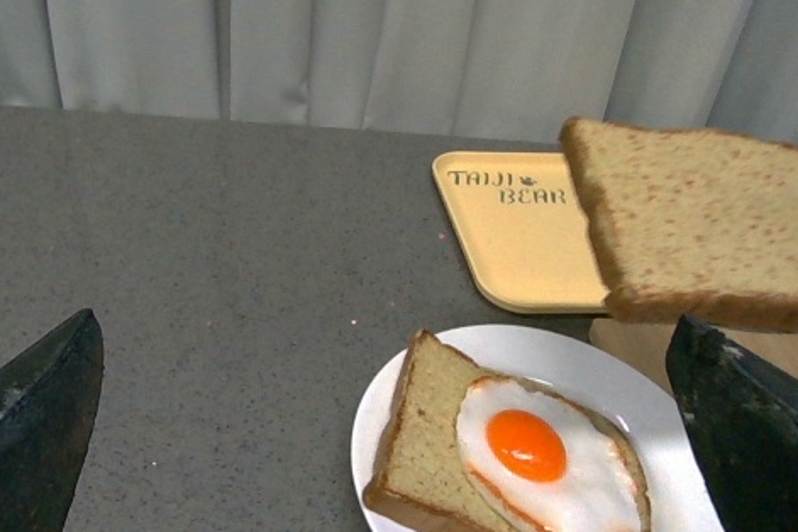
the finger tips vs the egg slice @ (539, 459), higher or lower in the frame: higher
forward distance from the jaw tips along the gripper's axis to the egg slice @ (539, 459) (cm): 15
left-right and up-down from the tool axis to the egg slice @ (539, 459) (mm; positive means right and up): 103, -215
